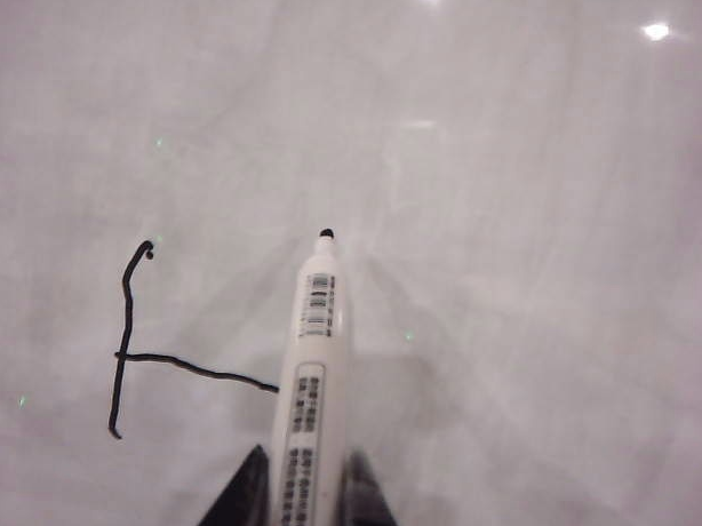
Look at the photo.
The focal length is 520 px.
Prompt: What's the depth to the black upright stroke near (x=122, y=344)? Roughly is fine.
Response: About 8 inches.

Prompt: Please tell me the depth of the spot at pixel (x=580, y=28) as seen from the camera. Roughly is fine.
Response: About 6 inches.

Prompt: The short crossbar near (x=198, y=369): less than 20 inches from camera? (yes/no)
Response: Yes.

